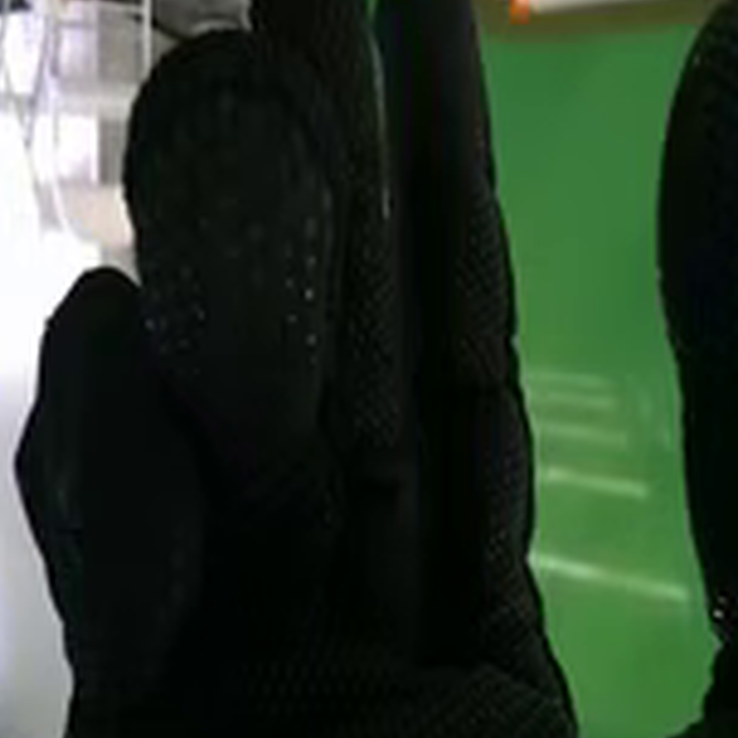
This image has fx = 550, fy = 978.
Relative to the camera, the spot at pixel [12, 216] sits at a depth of 248.4 cm.
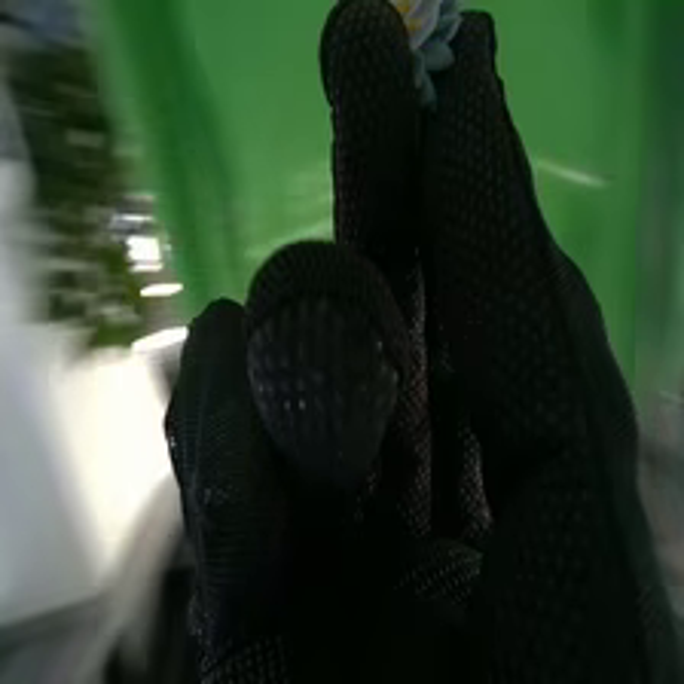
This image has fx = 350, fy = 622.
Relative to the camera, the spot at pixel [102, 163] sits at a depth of 218.3 cm.
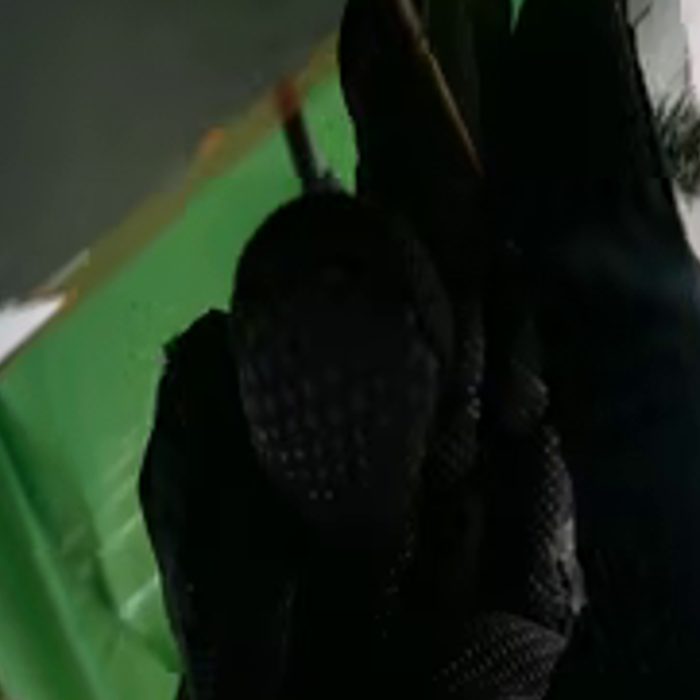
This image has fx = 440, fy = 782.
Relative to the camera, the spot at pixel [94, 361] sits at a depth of 117.2 cm.
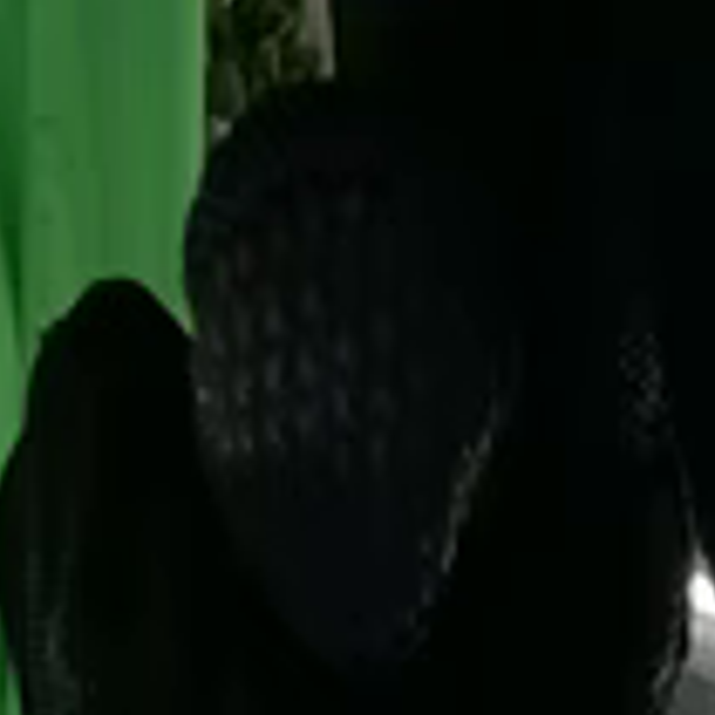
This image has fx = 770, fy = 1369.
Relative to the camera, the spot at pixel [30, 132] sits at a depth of 122.1 cm.
